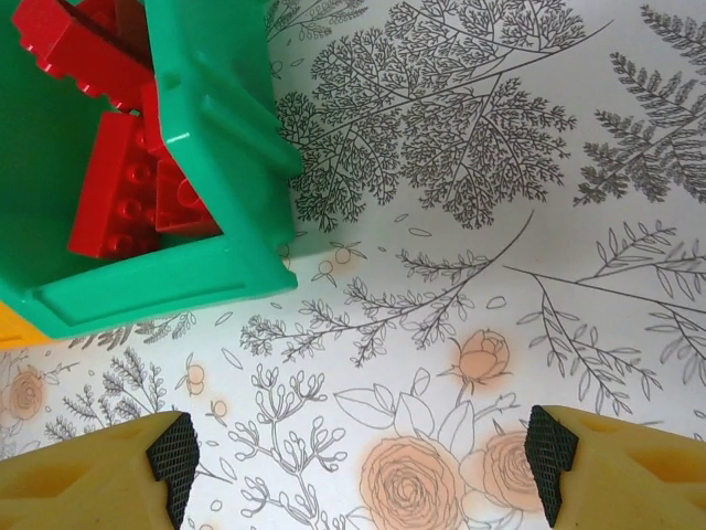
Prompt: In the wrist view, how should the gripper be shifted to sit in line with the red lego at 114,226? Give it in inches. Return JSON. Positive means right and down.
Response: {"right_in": -4.2, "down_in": -0.3}

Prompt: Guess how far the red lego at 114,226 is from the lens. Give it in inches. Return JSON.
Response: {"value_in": 7.3}

